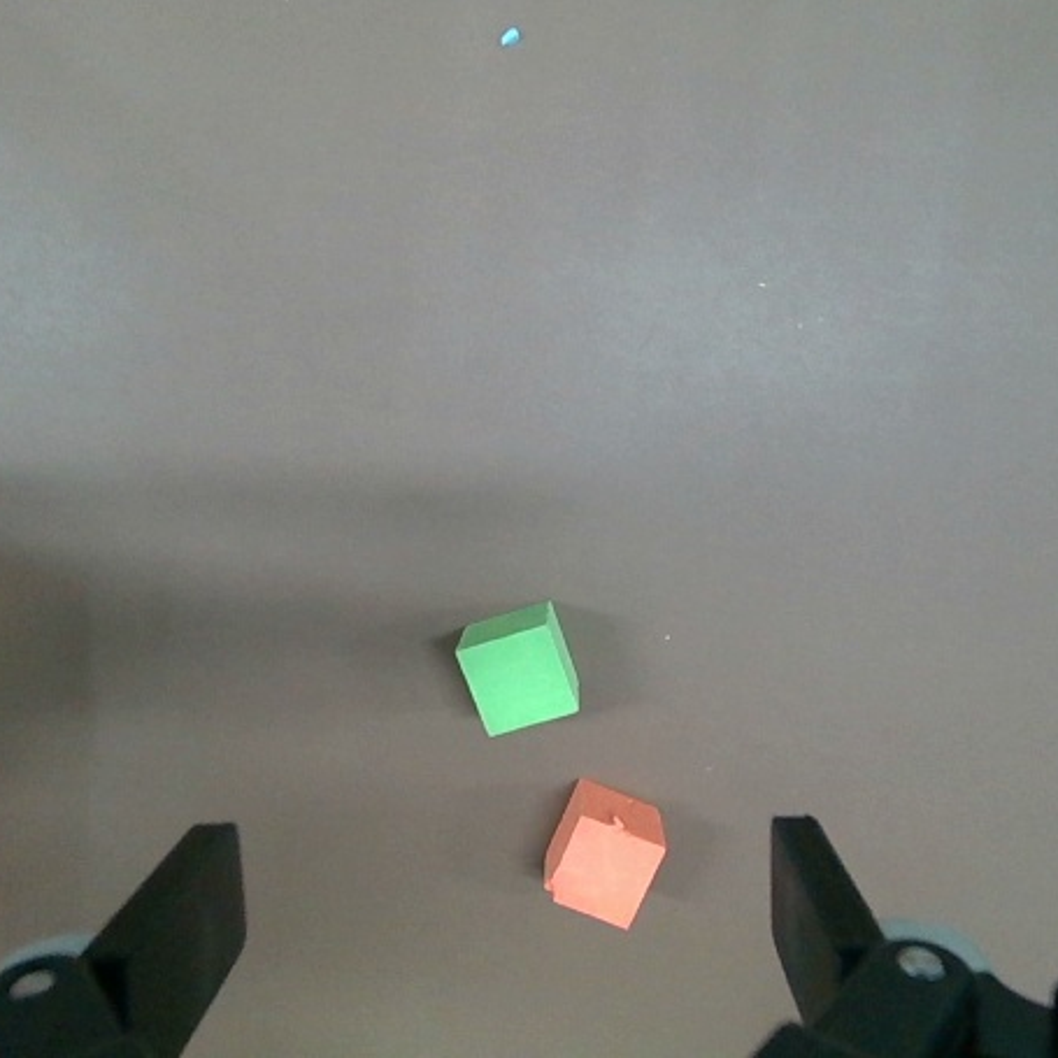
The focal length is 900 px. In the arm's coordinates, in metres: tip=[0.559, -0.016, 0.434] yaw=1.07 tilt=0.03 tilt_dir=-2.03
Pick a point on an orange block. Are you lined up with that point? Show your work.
Orange block: pixel (605, 849)
Where the gripper would land: (566, 515)
Error right in the picture ≈ 0.023 m
Error up in the picture ≈ -0.206 m
Picture right, in the arm's axes = (cos(yaw), sin(yaw)) = (cos(1.07), sin(1.07)) = (0.480, 0.877)
Picture up, in the arm's axes = (-sin(yaw), cos(yaw)) = (-0.877, 0.480)
Move = error right * picture right + error up * picture up = 0.023 * (0.480, 0.877) + (-0.206) * (-0.877, 0.480) = (0.192, -0.079) m
Target = tip + move = (0.559, -0.016) + (0.192, -0.079) = (0.751, -0.095) m
Length of the move = sqrt(0.192^2 + (-0.079)^2) = 0.208 m
Lined up (within 0.02 m)? 0.208 >= 0.02, so no
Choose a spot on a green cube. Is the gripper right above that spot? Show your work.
Green cube: pixel (512, 656)
Where the gripper would land: (566, 515)
Error right in the picture ≈ -0.033 m
Error up in the picture ≈ -0.079 m
Picture right, in the arm's axes = (cos(yaw), sin(yaw)) = (cos(1.07), sin(1.07)) = (0.480, 0.877)
Picture up, in the arm's axes = (-sin(yaw), cos(yaw)) = (-0.877, 0.480)
Move = error right * picture right + error up * picture up = -0.033 * (0.480, 0.877) + (-0.079) * (-0.877, 0.480) = (0.053, -0.067) m
Target = tip + move = (0.559, -0.016) + (0.053, -0.067) = (0.612, -0.083) m
Length of the move = sqrt(0.053^2 + (-0.067)^2) = 0.085 m
Lined up (within 0.02 m)? 0.085 >= 0.02, so no
